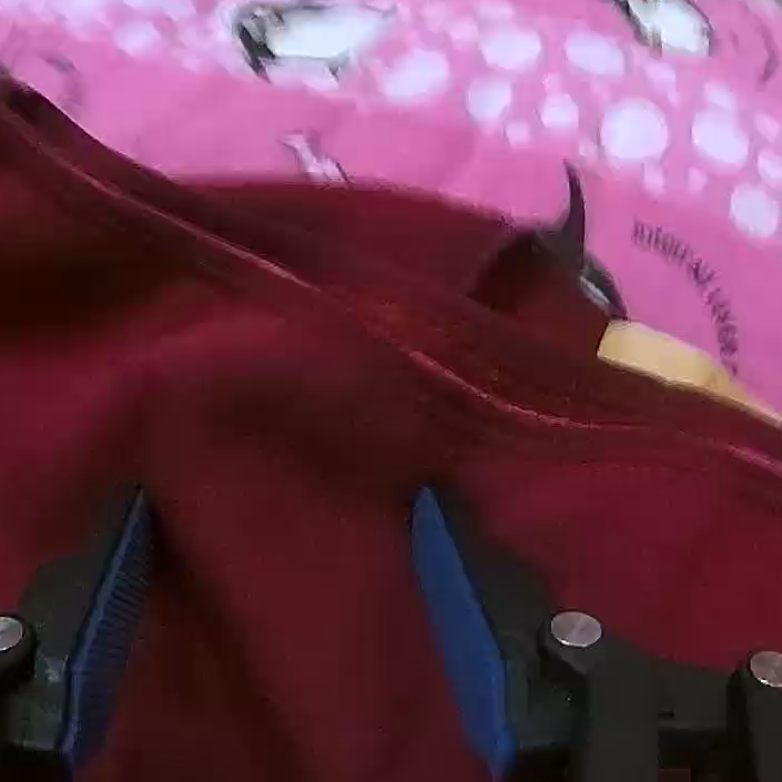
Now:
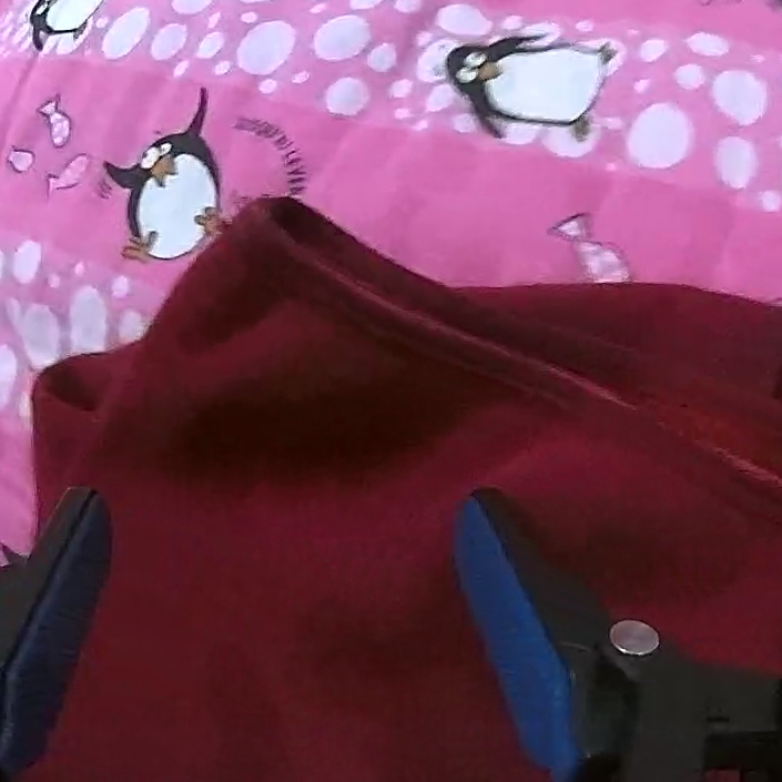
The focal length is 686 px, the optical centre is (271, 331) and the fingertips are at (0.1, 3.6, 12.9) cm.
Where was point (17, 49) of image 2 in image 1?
out of view
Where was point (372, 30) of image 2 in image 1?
out of view
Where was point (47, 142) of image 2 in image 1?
out of view
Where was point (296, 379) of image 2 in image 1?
[9, 249]
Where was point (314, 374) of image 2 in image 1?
[25, 244]
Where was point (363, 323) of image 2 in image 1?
[64, 194]
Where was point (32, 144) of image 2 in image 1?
out of view
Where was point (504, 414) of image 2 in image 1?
[186, 288]
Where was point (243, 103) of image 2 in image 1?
[45, 38]
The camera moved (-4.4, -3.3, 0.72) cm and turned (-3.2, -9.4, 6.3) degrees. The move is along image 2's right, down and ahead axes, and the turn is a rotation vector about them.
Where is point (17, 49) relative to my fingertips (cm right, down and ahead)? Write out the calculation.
Match in image 1: out of view, so can't triangulate
Depth: about 26.6 cm
Right of the camera: about -11.1 cm
Down from the camera: about -12.3 cm
Offset = (right, down, depth) - fingertips = (-11.1, -12.3, 26.6) - (0.1, 3.6, 12.9) = (-11.2, -15.9, 13.7) cm
Would the fingertips close on that exact spot? no
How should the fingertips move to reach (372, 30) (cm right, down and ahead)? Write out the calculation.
Match in image 1: out of view, so can't triangulate
Depth: about 20.8 cm
Right of the camera: about 3.3 cm
Down from the camera: about -9.9 cm
Offset = (right, down, depth) - fingertips = (3.3, -9.9, 20.8) - (0.1, 3.6, 12.9) = (3.2, -13.5, 7.9) cm
Would the fingertips close on that exact spot? no
